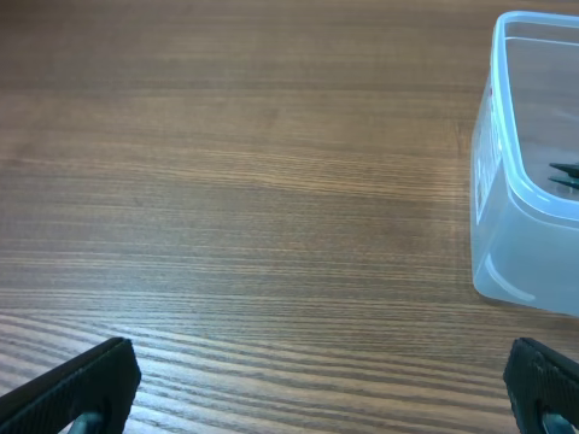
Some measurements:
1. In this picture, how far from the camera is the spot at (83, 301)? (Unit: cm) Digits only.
24.6
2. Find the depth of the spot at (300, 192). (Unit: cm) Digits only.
29.3
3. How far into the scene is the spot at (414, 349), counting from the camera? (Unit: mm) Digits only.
211
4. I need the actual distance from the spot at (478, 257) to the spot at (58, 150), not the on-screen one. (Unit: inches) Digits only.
13.3
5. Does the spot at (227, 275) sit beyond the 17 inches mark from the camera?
No
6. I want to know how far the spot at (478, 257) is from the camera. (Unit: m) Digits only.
0.227
